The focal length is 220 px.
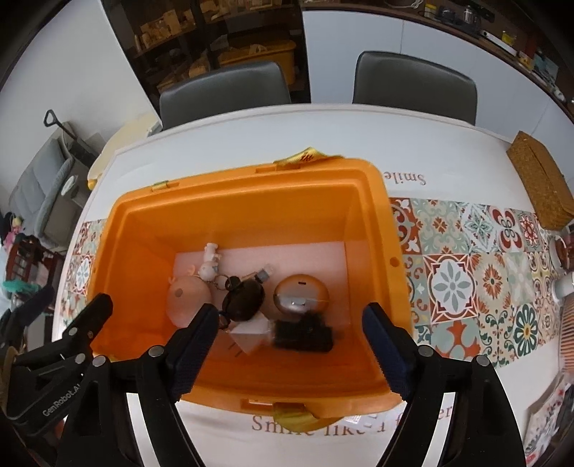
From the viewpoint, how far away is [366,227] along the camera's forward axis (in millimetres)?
167

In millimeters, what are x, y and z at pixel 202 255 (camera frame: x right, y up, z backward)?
(-130, -11, -309)

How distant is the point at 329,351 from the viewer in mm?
235

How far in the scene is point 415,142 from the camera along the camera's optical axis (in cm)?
37.5

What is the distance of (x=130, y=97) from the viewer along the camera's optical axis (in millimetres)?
976

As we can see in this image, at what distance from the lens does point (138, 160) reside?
477 millimetres

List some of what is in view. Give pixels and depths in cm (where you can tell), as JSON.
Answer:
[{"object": "metallic dome", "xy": [301, 295], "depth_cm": 24.0}, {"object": "key ring", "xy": [244, 298]}, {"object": "woven box", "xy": [542, 187]}, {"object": "pink round toy", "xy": [187, 298], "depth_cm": 24.8}, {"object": "patterned tile runner", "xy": [484, 273]}, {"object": "orange bin", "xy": [373, 230], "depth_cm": 15.8}]

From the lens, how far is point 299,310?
0.24 m

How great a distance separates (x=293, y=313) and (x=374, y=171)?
0.553ft

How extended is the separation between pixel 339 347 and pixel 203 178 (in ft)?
0.76

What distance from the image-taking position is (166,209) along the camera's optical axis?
212mm

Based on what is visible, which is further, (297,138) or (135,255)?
(297,138)

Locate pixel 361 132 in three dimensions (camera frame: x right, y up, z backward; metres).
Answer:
(0.148, 0.239, -0.399)

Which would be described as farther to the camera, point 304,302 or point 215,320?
point 304,302

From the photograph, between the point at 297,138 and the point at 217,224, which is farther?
the point at 297,138

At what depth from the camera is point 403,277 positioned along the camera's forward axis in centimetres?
13.2

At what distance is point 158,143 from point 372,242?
0.61m

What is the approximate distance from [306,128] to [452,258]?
372 millimetres
